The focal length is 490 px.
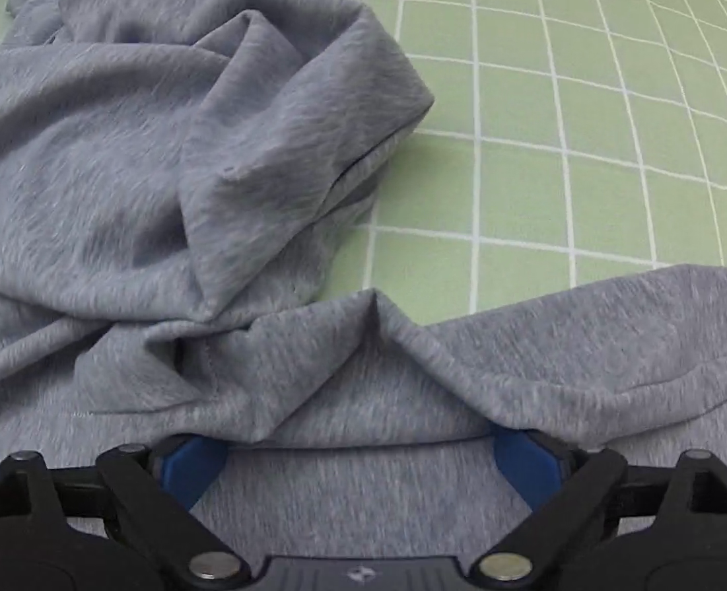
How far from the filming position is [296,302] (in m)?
0.150

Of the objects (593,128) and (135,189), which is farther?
(593,128)

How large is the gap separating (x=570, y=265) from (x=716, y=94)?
0.159 meters

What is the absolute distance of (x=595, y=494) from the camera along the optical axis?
76mm

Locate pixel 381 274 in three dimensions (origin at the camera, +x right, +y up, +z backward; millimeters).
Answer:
(6, 7, -173)

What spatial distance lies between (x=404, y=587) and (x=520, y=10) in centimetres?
26.5

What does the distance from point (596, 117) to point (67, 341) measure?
0.756ft

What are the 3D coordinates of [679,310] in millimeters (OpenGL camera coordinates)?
(114, -5, -151)

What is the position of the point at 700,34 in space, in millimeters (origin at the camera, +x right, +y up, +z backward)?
(211, 165, -222)

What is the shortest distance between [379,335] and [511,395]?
4.2 cm

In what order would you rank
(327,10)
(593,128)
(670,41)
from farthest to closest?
(670,41) > (593,128) > (327,10)

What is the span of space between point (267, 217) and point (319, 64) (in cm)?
5.1

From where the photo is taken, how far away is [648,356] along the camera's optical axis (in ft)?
0.473

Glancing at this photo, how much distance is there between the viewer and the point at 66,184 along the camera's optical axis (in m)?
0.143

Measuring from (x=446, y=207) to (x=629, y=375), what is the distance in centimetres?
9.0

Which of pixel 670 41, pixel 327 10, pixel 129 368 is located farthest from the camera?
pixel 670 41

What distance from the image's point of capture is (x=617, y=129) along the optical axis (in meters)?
0.195

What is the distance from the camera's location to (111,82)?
5.81 inches

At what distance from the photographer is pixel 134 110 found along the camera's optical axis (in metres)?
0.155

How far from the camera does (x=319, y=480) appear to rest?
0.453ft

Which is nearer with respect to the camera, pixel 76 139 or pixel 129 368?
pixel 129 368

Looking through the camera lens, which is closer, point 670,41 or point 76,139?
point 76,139

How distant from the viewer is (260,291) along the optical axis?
14.2 cm
